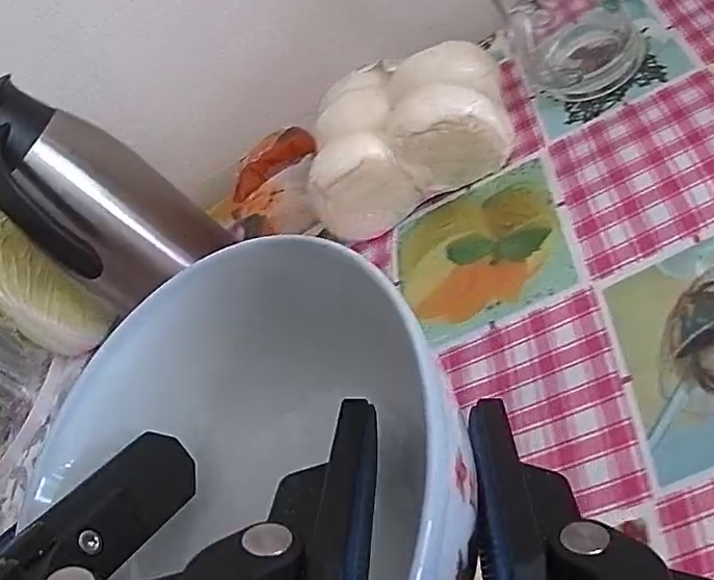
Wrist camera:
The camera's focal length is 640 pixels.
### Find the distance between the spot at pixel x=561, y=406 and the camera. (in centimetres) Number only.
29.9

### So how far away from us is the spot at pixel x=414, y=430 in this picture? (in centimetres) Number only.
11.6

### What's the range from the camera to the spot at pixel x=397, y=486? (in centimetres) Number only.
12.0

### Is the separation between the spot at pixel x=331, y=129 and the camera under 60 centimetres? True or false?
True

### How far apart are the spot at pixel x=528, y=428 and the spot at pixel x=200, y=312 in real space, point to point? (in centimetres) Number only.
20.7

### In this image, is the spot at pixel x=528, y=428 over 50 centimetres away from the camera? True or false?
False

